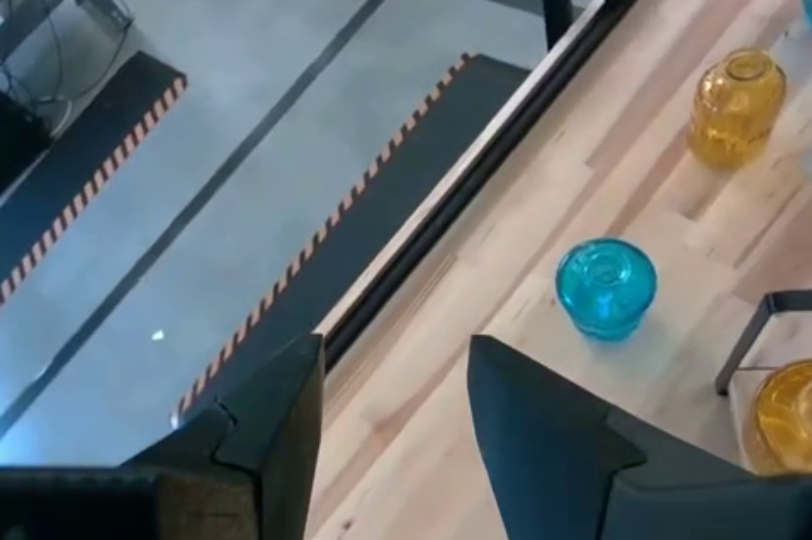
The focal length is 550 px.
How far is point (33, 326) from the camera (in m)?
2.097
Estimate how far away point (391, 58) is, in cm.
194.9
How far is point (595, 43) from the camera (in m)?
0.588
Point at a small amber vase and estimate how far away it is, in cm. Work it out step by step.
Pixel: (744, 84)
Edge pixels: (710, 165), (759, 49)
Size in pixels = √((759 − 710)² + (165 − 49)²) = 126 px
Actual size ≈ 10.2 cm
Depth = focal length × actual size / size in pixels = 550 × 10.2 / 126 = 44.5 cm
